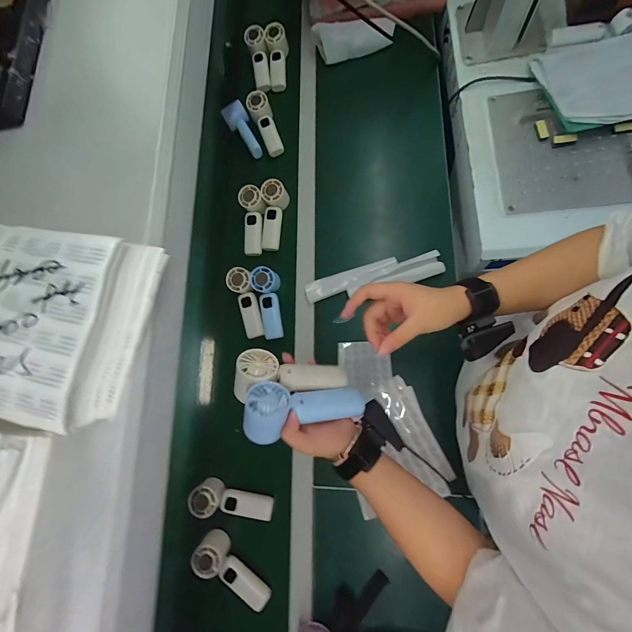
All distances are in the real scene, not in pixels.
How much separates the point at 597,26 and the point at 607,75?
0.420ft

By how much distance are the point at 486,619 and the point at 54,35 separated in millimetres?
651

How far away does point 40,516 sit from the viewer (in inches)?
8.05

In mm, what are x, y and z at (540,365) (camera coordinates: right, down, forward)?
(211, 47, 288)

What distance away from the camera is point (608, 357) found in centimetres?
24.1

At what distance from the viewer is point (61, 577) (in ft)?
0.653

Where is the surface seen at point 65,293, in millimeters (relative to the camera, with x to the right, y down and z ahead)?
(-150, -14, 183)

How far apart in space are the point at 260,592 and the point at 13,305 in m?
0.620

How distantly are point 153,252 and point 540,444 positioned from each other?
339 mm

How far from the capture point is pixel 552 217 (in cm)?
58.3

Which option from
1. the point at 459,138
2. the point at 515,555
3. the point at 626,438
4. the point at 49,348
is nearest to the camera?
the point at 49,348

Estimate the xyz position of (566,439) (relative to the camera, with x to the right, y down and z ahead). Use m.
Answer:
(0.197, 0.097, 0.242)

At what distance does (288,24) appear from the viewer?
0.789 metres

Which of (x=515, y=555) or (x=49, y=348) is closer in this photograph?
(x=49, y=348)

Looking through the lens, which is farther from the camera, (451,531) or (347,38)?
(347,38)

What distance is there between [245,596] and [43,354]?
60.2 cm

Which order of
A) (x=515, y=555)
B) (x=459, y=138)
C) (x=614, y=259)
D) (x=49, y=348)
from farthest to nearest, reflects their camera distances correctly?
(x=459, y=138) > (x=614, y=259) > (x=515, y=555) > (x=49, y=348)

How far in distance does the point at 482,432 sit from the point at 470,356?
3.32 inches

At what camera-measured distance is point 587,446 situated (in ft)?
0.748

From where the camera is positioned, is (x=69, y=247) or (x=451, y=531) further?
(x=451, y=531)

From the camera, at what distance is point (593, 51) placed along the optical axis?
61.4 cm

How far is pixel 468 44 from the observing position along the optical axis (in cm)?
67.9

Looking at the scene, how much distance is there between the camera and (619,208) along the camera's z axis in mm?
557
